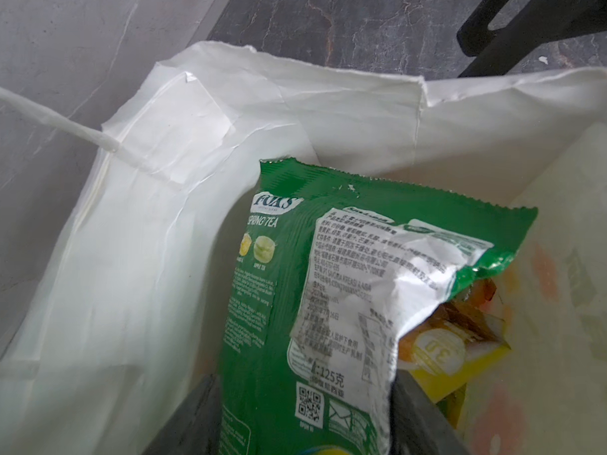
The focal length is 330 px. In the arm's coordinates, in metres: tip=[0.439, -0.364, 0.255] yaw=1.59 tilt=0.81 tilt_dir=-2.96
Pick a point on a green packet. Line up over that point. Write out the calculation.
Green packet: at (358, 250)
Spot straight below the gripper: (301, 393)
Offset right in the image ~ 0.019 m
Offset up in the image ~ 0.037 m
Image right, in the arm's axes = (cos(yaw), sin(yaw)) = (cos(1.59), sin(1.59)) = (-0.019, 1.000)
Image up, in the arm's axes = (-sin(yaw), cos(yaw)) = (-1.000, -0.019)
Move = offset right * image right + offset up * image up = 0.019 * (-0.019, 1.000) + 0.037 * (-1.000, -0.019) = (-0.037, 0.018) m
New position = tip + move = (0.439, -0.364) + (-0.037, 0.018) = (0.402, -0.346) m
Length of the move = sqrt((-0.037)**2 + 0.018**2) = 0.041 m
Already lined up (within 0.02 m)? 0.041 >= 0.02, so no
